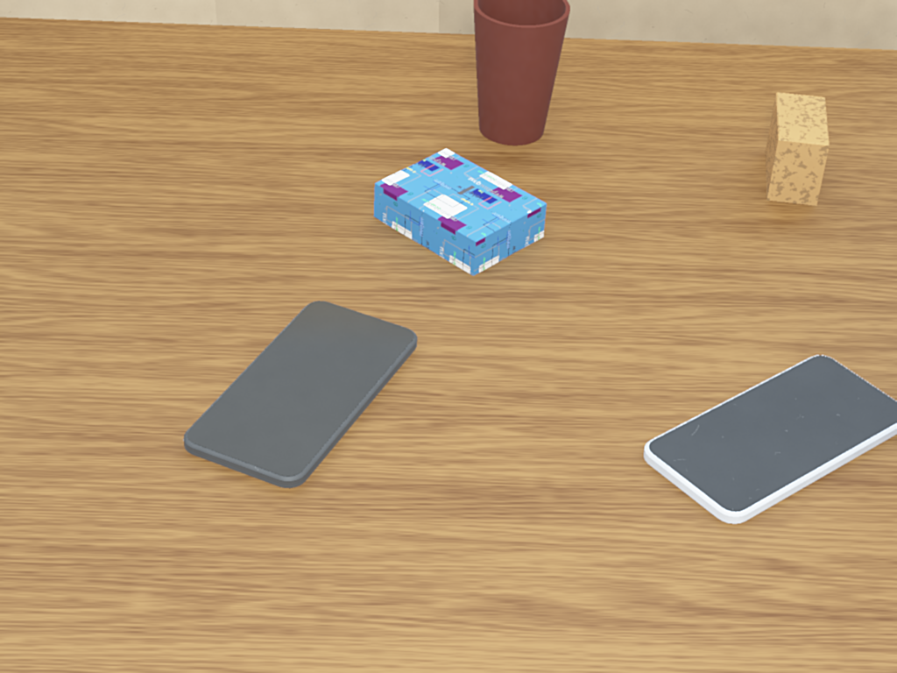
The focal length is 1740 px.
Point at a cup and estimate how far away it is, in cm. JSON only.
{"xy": [517, 66], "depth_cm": 118.8}
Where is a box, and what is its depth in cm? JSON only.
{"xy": [796, 149], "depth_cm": 116.5}
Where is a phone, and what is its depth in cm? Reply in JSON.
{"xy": [300, 394], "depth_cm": 98.6}
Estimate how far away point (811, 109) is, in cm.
119.7
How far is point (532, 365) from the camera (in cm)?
103.2
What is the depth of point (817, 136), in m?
1.169
